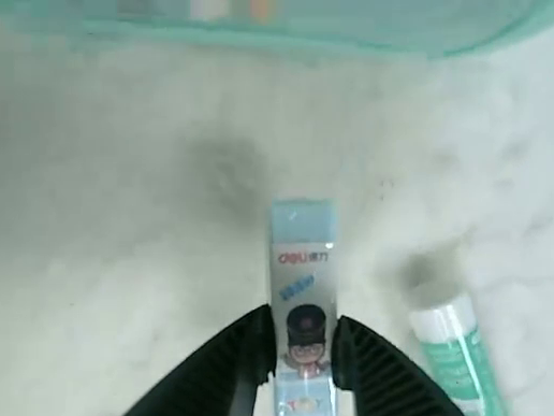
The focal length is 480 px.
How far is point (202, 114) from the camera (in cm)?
14.7
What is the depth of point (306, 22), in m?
0.146
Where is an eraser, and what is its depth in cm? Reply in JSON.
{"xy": [303, 259], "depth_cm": 13.0}
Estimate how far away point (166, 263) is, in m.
0.155
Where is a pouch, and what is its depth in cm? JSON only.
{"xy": [286, 22], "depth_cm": 14.5}
